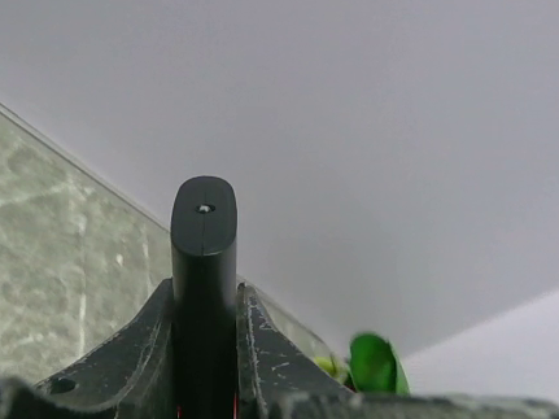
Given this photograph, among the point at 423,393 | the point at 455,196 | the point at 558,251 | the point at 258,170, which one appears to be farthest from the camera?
the point at 423,393

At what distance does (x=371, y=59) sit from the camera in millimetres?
615

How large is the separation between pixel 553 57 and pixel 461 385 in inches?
22.61

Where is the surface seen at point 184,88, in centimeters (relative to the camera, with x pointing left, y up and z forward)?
(11.3, 14.3, 60.4)

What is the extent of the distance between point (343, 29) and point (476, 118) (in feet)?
0.747

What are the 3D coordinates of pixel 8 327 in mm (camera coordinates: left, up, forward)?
(236, -103, 418)

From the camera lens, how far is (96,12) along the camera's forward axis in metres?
0.530

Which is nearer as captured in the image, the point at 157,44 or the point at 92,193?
the point at 157,44

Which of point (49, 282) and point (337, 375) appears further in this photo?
point (337, 375)

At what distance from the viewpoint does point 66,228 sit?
21.59 inches

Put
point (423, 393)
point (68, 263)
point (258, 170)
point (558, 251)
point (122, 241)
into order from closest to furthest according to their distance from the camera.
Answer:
point (68, 263)
point (122, 241)
point (258, 170)
point (558, 251)
point (423, 393)

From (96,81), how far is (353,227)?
0.426m

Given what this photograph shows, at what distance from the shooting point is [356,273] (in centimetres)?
86.0

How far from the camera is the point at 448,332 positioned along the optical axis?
3.224ft

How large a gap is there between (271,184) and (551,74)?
373 millimetres

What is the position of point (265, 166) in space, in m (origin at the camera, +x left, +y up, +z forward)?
(0.021, 0.057, 0.695)

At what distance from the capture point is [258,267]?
82.6 cm

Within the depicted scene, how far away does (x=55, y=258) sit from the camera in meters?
0.508

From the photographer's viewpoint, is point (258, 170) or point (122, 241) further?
point (258, 170)

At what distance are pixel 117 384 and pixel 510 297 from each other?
97.1 cm

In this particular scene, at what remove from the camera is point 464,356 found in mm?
955

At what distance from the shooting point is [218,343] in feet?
0.357
